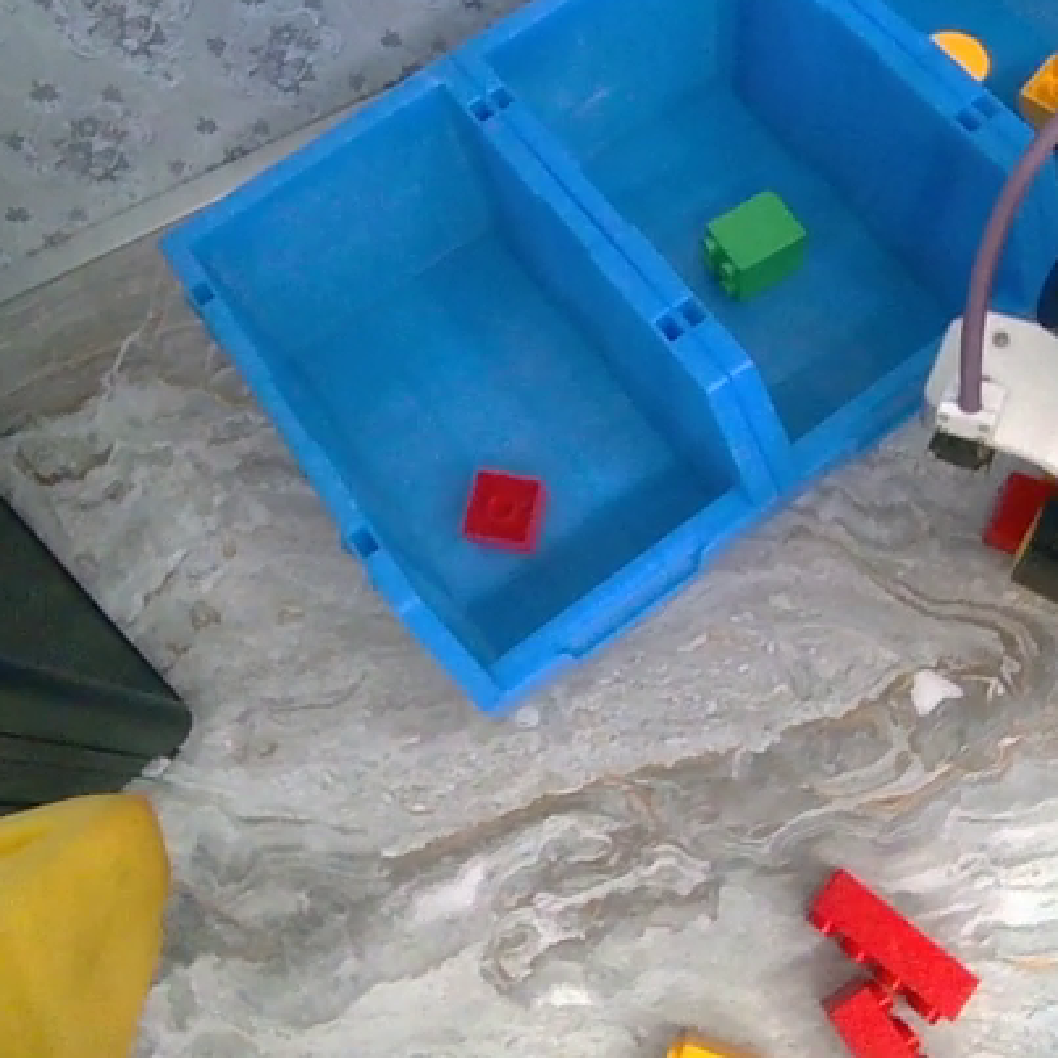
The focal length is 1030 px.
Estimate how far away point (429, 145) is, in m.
0.476
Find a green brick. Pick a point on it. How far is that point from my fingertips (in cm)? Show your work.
Where the fingertips would meet: pixel (620, 848), depth ~ 9.3 cm
Green brick: pixel (754, 242), depth ~ 49.7 cm
Ahead = object depth - fingertip depth = 49.7 - 9.3 = 40.4 cm
Right of the fingertips ~ 7.0 cm
Down from the fingertips ~ -14.0 cm
Total distance = sqrt(ahead**2 + right**2 + down**2) = sqrt(40.4**2 + 7.0**2 + (-14.0)**2) = 43.3 cm
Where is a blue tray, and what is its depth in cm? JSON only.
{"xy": [468, 287], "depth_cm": 53.9}
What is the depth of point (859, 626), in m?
0.464
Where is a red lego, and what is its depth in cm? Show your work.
Position in the image: (502, 513)
Opposite edges: (467, 503), (539, 518)
Span in pixels = sqrt((539 - 467)**2 + (518 - 503)**2) = 74 px
Physical span ~ 3.5 cm
Distance from the camera = focal length * physical span / span in pixels = 1030 * 3.5 / 74 = 48.7 cm
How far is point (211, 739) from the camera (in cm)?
47.6
